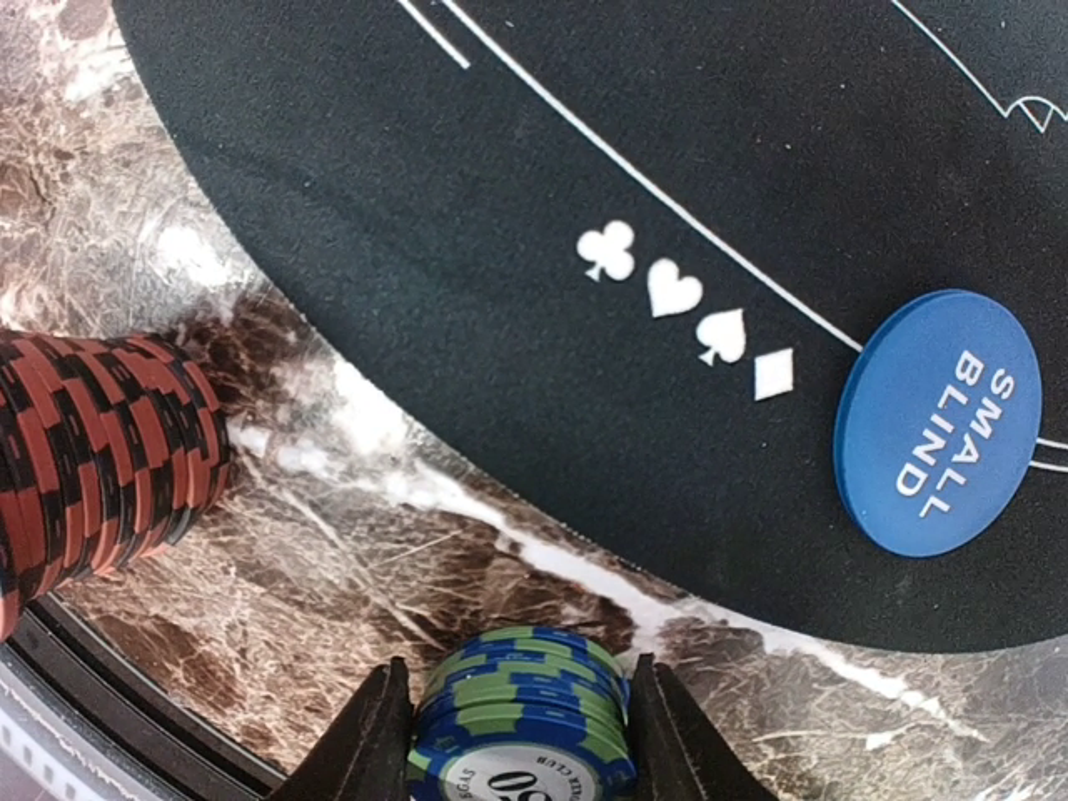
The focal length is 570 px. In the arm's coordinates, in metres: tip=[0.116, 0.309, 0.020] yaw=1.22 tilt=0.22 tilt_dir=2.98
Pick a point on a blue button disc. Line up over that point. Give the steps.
Blue button disc: at (940, 413)
Spot straight below the gripper: (521, 691)
Error right in the image ≈ 0.072 m
Error up in the image ≈ 0.052 m
Image right, in the arm's axes = (cos(yaw), sin(yaw)) = (cos(1.22), sin(1.22)) = (0.344, 0.939)
Image up, in the arm's axes = (-sin(yaw), cos(yaw)) = (-0.939, 0.344)
Move = error right · image right + error up · image up = 0.072 · (0.344, 0.939) + 0.052 · (-0.939, 0.344) = (-0.024, 0.085) m
New position = tip + move = (0.116, 0.309) + (-0.024, 0.085) = (0.092, 0.394) m
Distance to move = √((-0.024)² + 0.085²) = 0.088 m
Lined up before moving (within 0.02 m)? 0.088 ≥ 0.02, so no
